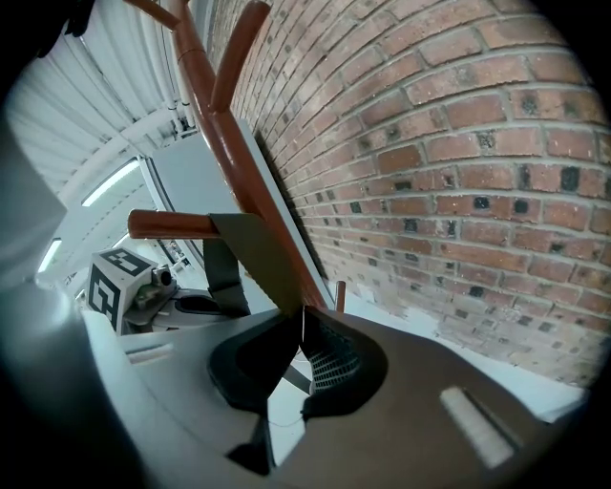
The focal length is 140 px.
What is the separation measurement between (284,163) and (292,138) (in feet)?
0.52

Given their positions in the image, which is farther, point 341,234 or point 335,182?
point 341,234

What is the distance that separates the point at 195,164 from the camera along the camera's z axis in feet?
1.64

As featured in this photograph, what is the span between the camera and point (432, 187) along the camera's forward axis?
24.1cm

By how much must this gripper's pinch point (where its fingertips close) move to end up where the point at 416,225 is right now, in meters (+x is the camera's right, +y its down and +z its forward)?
(0.294, -0.090, 0.213)

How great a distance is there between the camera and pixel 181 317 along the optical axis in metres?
0.11

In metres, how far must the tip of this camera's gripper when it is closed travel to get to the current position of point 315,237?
0.74

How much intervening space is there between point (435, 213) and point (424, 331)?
0.55 meters

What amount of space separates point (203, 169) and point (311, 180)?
19.04 inches

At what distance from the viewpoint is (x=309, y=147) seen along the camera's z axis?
18.55 inches

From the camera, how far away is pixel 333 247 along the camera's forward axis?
73.5cm

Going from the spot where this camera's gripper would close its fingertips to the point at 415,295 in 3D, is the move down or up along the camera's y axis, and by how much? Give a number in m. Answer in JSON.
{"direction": "down", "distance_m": 0.149}

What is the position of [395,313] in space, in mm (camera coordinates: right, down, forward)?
(429, 353, 580)

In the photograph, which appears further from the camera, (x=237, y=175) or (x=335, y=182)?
(x=335, y=182)

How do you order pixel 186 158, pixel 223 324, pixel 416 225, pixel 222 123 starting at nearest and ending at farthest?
pixel 223 324 → pixel 222 123 → pixel 416 225 → pixel 186 158

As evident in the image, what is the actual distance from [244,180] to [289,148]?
571 mm

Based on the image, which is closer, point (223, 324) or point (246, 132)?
point (223, 324)

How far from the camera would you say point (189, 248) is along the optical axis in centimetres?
53.3

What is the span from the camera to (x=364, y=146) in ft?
1.04

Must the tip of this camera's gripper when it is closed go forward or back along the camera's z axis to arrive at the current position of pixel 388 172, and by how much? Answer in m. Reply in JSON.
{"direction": "forward", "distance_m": 0.203}

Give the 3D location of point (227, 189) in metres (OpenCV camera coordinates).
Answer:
(-0.357, -0.231, 0.591)

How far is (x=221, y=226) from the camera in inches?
4.03

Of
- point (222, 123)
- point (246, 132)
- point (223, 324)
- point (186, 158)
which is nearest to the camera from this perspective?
point (223, 324)

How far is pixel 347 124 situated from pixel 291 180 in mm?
429

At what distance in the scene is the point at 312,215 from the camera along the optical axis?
0.73m

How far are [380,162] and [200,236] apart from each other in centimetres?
39.2

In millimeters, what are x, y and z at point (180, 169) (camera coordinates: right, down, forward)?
(-543, -307, 471)
